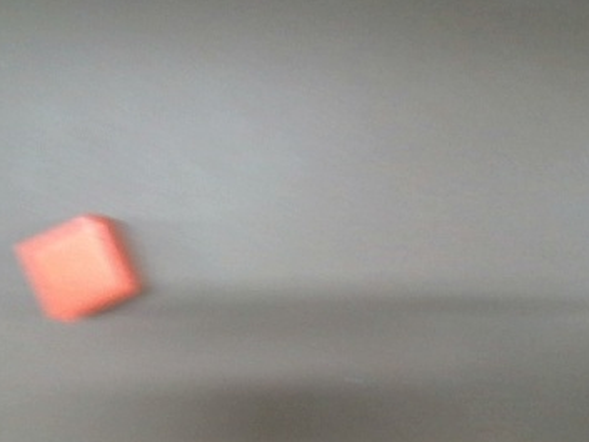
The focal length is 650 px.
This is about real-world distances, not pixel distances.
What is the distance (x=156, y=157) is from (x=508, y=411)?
29.3 cm

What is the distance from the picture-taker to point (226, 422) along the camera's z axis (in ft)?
1.41

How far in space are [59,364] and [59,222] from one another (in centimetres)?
9.5

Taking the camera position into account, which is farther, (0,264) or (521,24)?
(521,24)

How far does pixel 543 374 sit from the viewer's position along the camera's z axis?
454 mm

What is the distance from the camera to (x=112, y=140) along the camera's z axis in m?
0.42

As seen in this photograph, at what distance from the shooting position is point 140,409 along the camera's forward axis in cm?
42.4

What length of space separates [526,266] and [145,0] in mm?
311

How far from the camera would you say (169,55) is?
42.5cm

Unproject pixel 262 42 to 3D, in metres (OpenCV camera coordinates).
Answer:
(-0.022, -0.118, 0.432)

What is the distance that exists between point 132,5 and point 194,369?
0.25 meters

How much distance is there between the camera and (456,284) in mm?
447

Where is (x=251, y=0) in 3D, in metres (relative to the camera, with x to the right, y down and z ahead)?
(-0.030, -0.146, 0.431)

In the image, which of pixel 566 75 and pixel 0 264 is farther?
pixel 566 75

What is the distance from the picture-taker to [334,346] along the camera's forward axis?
43.8cm

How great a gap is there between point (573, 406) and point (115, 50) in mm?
390

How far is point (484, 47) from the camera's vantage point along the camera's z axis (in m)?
0.45

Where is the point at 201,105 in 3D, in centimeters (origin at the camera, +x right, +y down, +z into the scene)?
(-6.3, -7.6, 42.7)

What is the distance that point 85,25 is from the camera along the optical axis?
16.49 inches

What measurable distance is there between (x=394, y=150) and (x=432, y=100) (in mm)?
42
